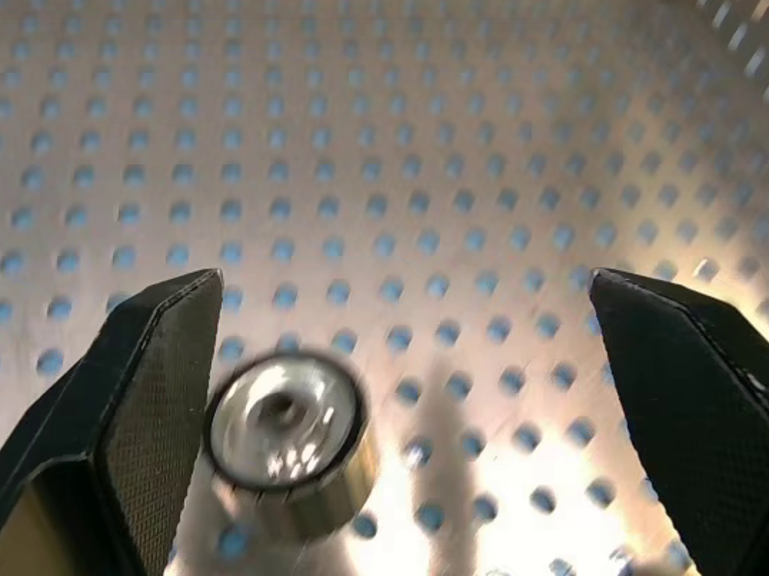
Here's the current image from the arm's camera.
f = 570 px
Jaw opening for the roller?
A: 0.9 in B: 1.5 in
B: 1.5 in
